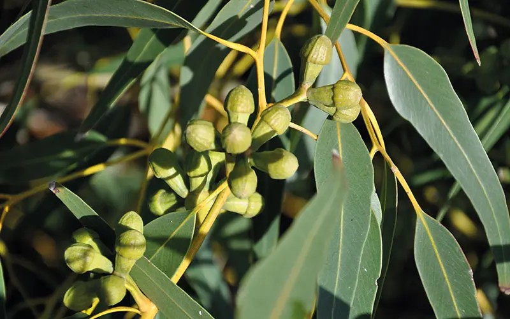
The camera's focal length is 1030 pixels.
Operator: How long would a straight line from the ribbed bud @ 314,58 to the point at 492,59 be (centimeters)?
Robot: 17.3 cm or so.
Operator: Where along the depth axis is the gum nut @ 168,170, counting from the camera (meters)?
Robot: Somewhere near 0.400 m.
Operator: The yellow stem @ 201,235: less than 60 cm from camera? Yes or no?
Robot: yes
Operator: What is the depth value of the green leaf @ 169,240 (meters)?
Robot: Approximately 0.401 m.
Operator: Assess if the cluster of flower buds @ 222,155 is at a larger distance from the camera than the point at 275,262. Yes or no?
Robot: yes
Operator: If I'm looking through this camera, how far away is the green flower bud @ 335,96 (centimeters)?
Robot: Depth: 38.6 cm.
